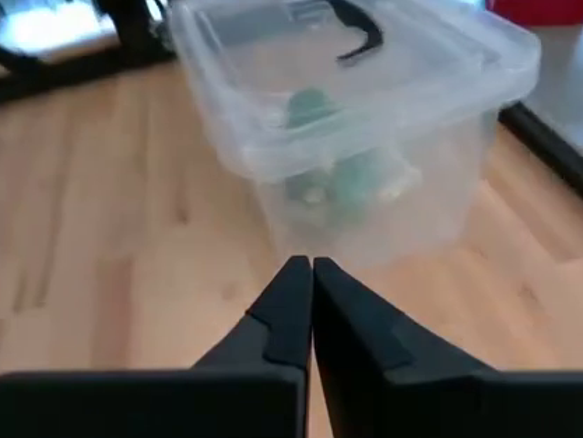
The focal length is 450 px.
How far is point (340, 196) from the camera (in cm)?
29.3
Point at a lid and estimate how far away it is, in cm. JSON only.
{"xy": [340, 58], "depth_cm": 31.2}
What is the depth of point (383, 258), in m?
0.354
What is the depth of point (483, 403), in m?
0.036
